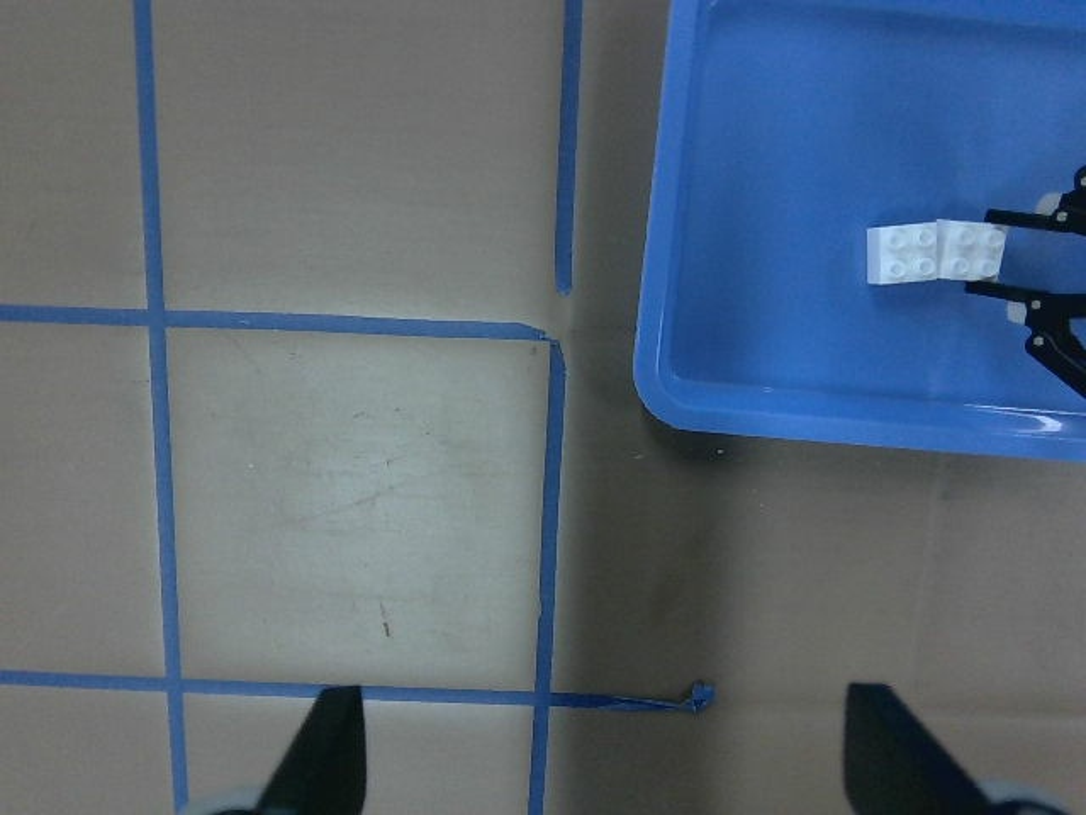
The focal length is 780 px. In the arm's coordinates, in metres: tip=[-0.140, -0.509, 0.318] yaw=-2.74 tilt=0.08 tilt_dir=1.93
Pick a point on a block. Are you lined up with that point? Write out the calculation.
Block: pixel (900, 250)
Spot straight below the gripper: (569, 406)
Gap right in the image ≈ 0.185 m
Gap up in the image ≈ 0.091 m
Image right, in the arm's axes = (cos(yaw), sin(yaw)) = (cos(-2.74), sin(-2.74)) = (-0.920, -0.391)
Image up, in the arm's axes = (-sin(yaw), cos(yaw)) = (0.391, -0.920)
Move = gap right × image right + gap up × image up = 0.185 × (-0.920, -0.391) + 0.091 × (0.391, -0.920) = (-0.135, -0.156) m
New position = tip + move = (-0.140, -0.509) + (-0.135, -0.156) = (-0.275, -0.665) m
Distance to move = √((-0.135)² + (-0.156)²) = 0.206 m
Lined up (within 0.02 m)? 0.206 ≥ 0.02, so no
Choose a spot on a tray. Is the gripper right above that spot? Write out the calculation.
Tray: pixel (820, 123)
Spot straight below the gripper: (569, 406)
Gap right in the image ≈ 0.144 m
Gap up in the image ≈ 0.163 m
Image right, in the arm's axes = (cos(yaw), sin(yaw)) = (cos(-2.74), sin(-2.74)) = (-0.920, -0.391)
Image up, in the arm's axes = (-sin(yaw), cos(yaw)) = (0.391, -0.920)
Move = gap right × image right + gap up × image up = 0.144 × (-0.920, -0.391) + 0.163 × (0.391, -0.920) = (-0.069, -0.206) m
New position = tip + move = (-0.140, -0.509) + (-0.069, -0.206) = (-0.209, -0.715) m
Distance to move = √((-0.069)² + (-0.206)²) = 0.217 m
Lined up (within 0.02 m)? 0.217 ≥ 0.02, so no
